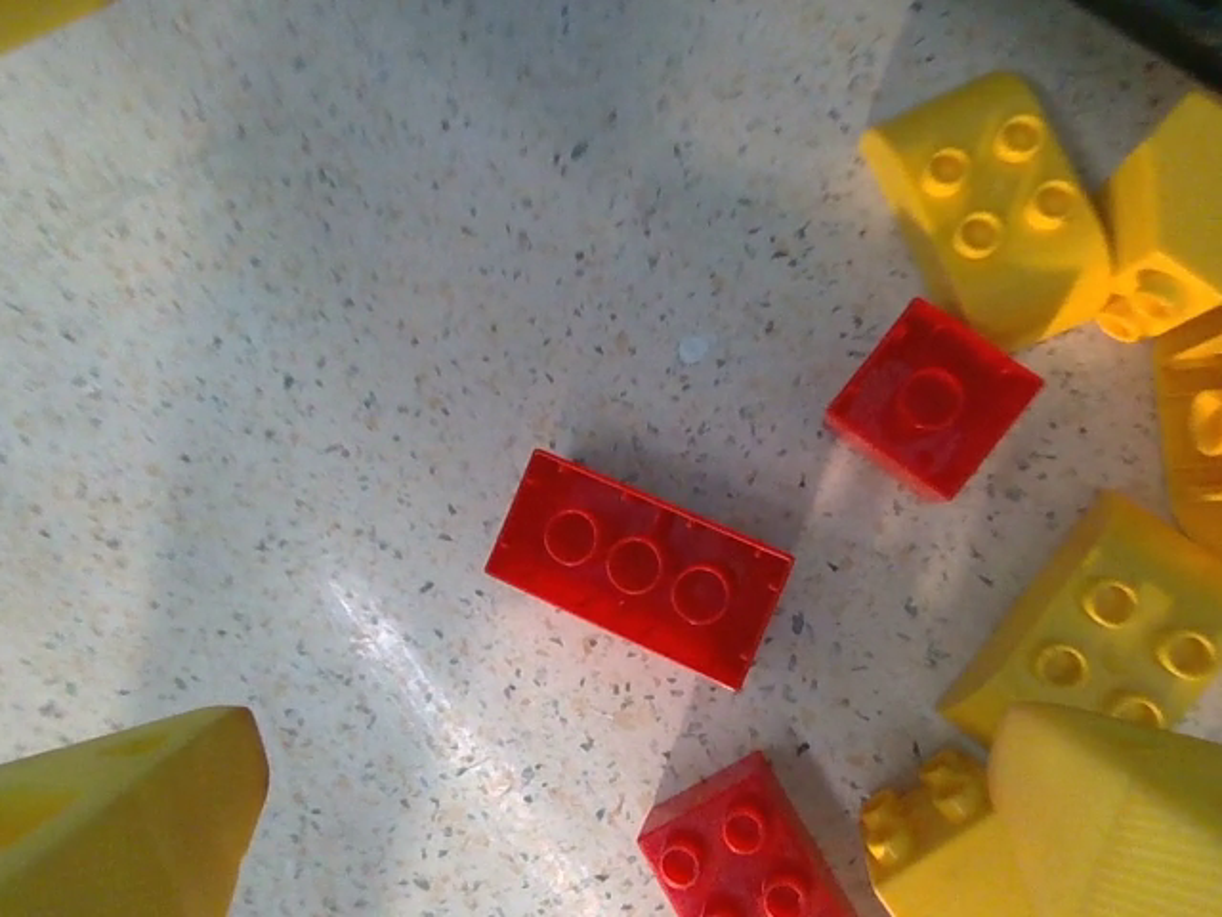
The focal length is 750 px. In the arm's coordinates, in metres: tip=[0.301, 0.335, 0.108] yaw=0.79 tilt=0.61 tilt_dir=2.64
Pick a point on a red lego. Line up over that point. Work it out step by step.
Red lego: pixel (634, 564)
Going straight down, the gripper lands at: (687, 664)
Gap right in the picture ~ -0.011 m
Gap up in the picture ~ 0.023 m
Picture right, in the arm's axes = (cos(yaw), sin(yaw)) = (cos(0.79), sin(0.79)) = (0.704, 0.710)
Picture up, in the arm's axes = (-sin(yaw), cos(yaw)) = (-0.710, 0.704)
Move = gap right * picture right + gap up * picture up = -0.011 * (0.704, 0.710) + 0.023 * (-0.710, 0.704) = (-0.024, 0.008) m
Goal = tip + move = (0.301, 0.335) + (-0.024, 0.008) = (0.277, 0.343) m
Length of the move = sqrt((-0.024)**2 + 0.008**2) = 0.025 m
Lined up before the move (within 0.02 m)? 0.025 >= 0.02, so no
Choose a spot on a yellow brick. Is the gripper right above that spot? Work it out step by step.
Yellow brick: pixel (999, 220)
Going straight down, the gripper lands at: (687, 664)
Gap right in the picture ~ 0.069 m
Gap up in the picture ~ 0.094 m
Picture right, in the arm's axes = (cos(yaw), sin(yaw)) = (cos(0.79), sin(0.79)) = (0.704, 0.710)
Picture up, in the arm's axes = (-sin(yaw), cos(yaw)) = (-0.710, 0.704)
Move = gap right * picture right + gap up * picture up = 0.069 * (0.704, 0.710) + 0.094 * (-0.710, 0.704) = (-0.018, 0.115) m
Goal = tip + move = (0.301, 0.335) + (-0.018, 0.115) = (0.283, 0.450) m
Length of the move = sqrt((-0.018)**2 + 0.115**2) = 0.116 m
Lined up (within 0.02 m)? 0.116 >= 0.02, so no
